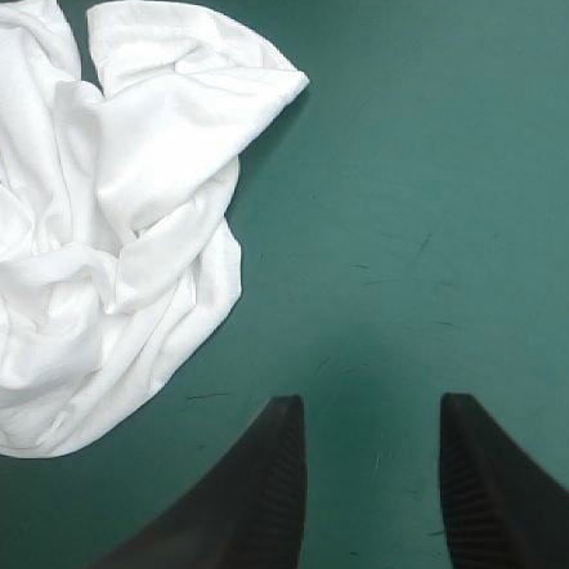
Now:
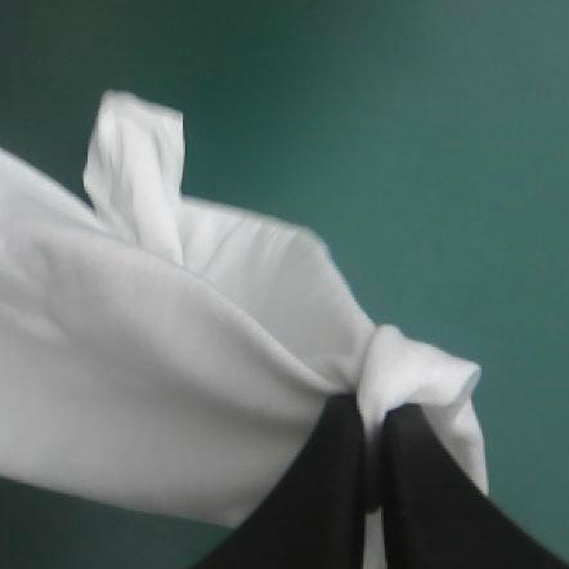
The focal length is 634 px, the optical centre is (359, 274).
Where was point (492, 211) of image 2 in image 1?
[473, 34]
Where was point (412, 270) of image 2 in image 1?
[382, 119]
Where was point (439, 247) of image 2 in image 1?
[412, 87]
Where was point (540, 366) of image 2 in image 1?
[547, 210]
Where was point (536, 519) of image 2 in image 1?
[554, 383]
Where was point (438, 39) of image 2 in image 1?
out of view
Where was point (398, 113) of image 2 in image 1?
out of view
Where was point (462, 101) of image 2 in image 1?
out of view
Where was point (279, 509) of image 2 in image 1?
on the gripper
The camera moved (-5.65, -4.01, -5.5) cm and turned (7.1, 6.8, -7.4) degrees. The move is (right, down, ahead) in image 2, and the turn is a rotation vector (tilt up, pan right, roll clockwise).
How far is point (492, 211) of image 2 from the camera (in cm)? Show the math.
In image 1: (473, 34)
Lens distortion: small
Corrected for the turn = (473, 34) rotated by (-7.1, -6.8, 7.4) degrees = (417, 134)
Shift in y = 134 − 211 = -77 px
Pixels from centre = 134 − 274 = -140 px
Depth = (focal length × move down − pixels from centre × move ahead) / shift = (634 × (-4.01) − (-140) × (-5.5)) / (-77) = (-2542.34 − 770) / (-77) = -3312.34 / (-77) = 43.0 cm
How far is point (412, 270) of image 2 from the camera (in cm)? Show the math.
In image 1: (382, 119)
Lens distortion: small
Corrected for the turn = (382, 119) rotated by (-7.1, -6.8, 7.4) degrees = (321, 199)
Shift in x = 321 − 412 = -91 px
Pixels from centre = 321 − 359 = -38 px
Depth = (focal length × move right − pixels from centre × move ahead) / shift = (634 × (-5.65) − (-38) × (-5.5)) / (-91) = (-3582.1 − 209) / (-91) = -3791.1 / (-91) = 41.7 cm
